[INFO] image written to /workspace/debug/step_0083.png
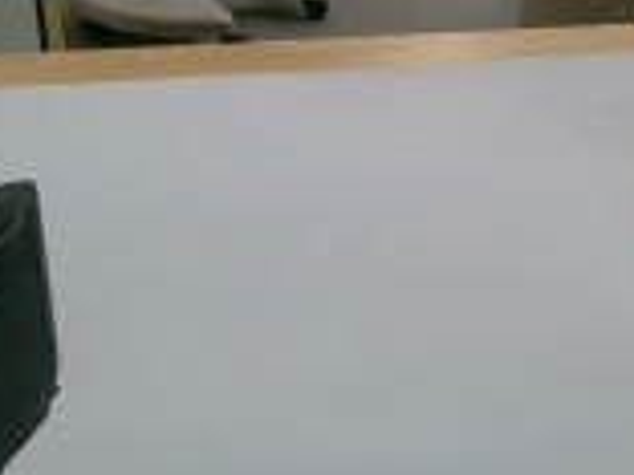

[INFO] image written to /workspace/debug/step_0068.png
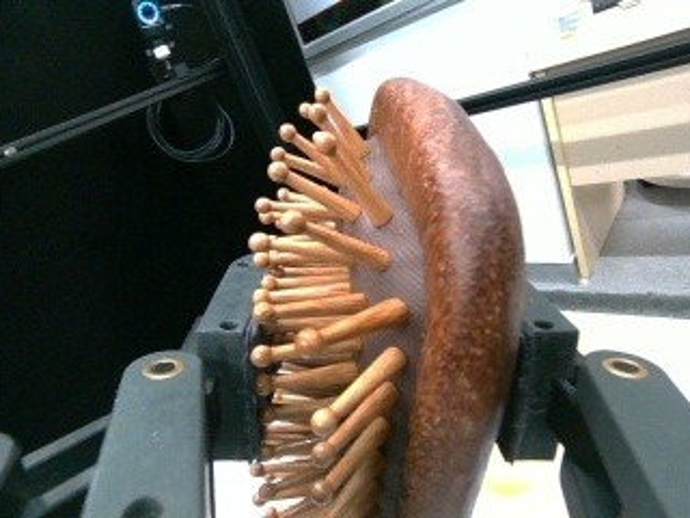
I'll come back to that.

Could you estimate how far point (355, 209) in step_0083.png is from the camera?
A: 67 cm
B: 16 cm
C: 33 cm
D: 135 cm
C
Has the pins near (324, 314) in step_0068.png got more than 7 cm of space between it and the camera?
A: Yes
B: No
A
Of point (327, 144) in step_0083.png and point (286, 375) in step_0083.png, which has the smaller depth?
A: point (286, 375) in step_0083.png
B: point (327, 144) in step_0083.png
A
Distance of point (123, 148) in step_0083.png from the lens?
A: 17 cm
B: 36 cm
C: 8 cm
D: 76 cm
B
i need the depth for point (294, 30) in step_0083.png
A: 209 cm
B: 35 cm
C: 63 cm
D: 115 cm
A
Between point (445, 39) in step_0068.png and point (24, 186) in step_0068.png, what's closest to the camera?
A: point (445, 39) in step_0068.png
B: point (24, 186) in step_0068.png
B
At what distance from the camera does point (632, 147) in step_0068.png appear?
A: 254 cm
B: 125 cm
B
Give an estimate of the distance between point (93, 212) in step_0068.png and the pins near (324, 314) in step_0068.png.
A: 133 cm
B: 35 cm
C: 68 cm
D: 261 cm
A
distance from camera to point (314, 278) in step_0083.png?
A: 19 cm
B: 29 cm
B
